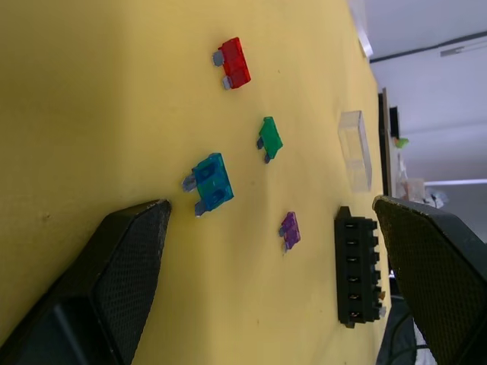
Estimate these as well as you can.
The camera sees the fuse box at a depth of ten inches.
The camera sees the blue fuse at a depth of four inches.
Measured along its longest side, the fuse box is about four inches.
